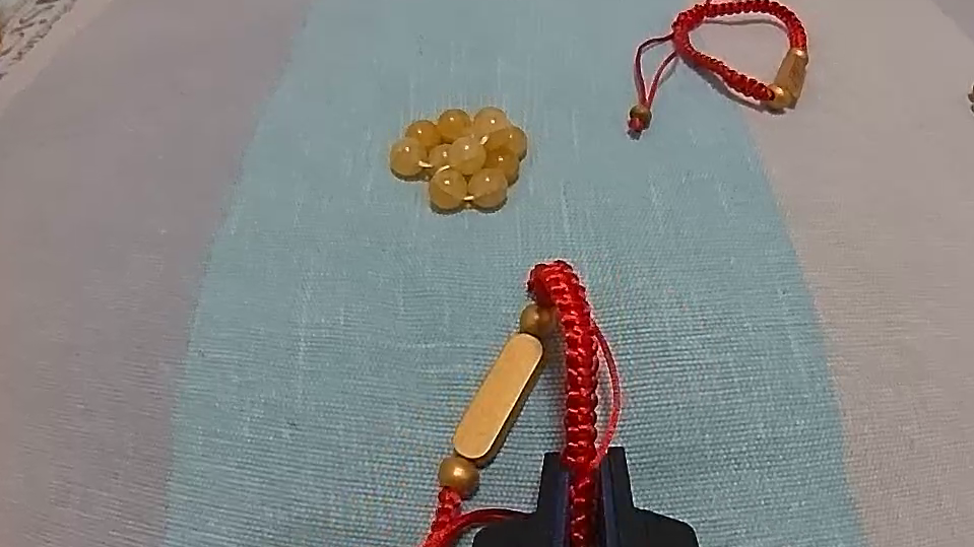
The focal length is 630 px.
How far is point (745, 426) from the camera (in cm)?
12.6
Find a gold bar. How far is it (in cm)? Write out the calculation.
Pixel: (509, 381)
Edges: (466, 457), (534, 337)
Apparent size = sqrt((534 - 466)**2 + (457 - 337)**2) = 138 px
Actual size ~ 2.8 cm
Depth = focal length * actual size / apparent size = 630 * 2.8 / 138 = 12.8 cm
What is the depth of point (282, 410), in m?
0.12
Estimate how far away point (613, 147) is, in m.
0.17
